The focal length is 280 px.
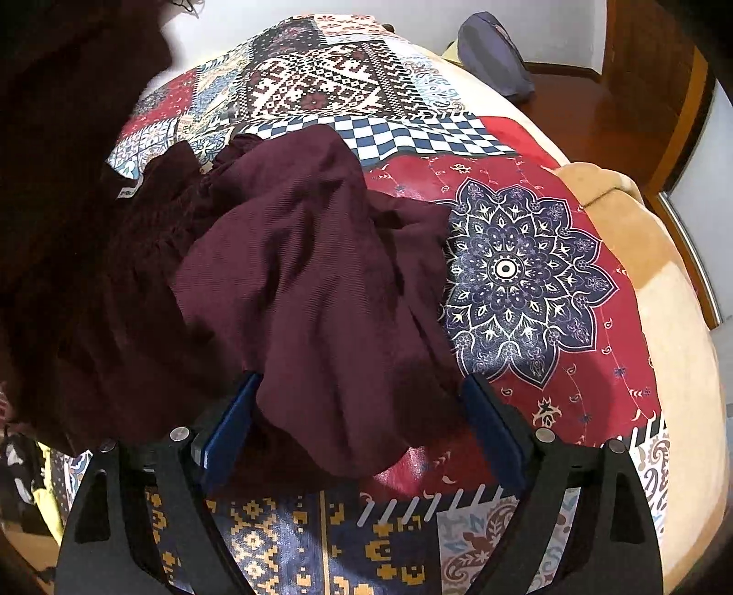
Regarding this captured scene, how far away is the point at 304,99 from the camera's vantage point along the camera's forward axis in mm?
286

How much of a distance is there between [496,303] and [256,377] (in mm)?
113

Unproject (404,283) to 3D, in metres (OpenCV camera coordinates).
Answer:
(0.021, -0.009, 0.127)

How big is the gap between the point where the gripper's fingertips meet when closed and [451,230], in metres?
0.093

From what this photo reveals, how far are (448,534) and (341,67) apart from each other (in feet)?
1.526

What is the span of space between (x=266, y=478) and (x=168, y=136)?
55.4 centimetres

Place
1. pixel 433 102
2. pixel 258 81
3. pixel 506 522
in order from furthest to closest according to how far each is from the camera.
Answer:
pixel 258 81 → pixel 433 102 → pixel 506 522

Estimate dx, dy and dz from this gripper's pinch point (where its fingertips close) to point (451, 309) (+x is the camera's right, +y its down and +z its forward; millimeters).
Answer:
(47, -33, 8)

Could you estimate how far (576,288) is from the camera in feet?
0.360

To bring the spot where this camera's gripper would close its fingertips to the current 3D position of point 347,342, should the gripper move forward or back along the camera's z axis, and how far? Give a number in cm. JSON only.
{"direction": "back", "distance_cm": 2.4}

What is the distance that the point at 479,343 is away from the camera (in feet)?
0.410

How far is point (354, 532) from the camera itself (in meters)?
0.099

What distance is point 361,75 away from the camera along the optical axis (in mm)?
278

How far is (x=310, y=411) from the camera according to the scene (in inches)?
3.86

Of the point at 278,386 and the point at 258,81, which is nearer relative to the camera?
the point at 278,386

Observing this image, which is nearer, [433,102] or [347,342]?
[347,342]

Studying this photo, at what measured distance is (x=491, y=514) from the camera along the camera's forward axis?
8.9cm

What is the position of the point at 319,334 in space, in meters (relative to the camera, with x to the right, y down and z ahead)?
(-0.014, 0.012, 0.106)

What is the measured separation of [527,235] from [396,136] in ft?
0.425

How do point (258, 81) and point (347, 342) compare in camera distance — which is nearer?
point (347, 342)

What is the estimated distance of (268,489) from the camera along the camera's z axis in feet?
0.366

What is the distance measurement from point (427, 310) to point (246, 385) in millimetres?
82

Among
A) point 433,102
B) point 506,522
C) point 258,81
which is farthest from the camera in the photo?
point 258,81

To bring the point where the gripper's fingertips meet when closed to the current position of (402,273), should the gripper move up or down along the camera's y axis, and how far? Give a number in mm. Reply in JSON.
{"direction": "up", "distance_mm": 50}

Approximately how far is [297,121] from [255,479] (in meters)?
0.284

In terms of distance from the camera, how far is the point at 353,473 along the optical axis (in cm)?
10.0

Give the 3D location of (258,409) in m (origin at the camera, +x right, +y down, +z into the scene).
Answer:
(-0.038, 0.041, 0.098)
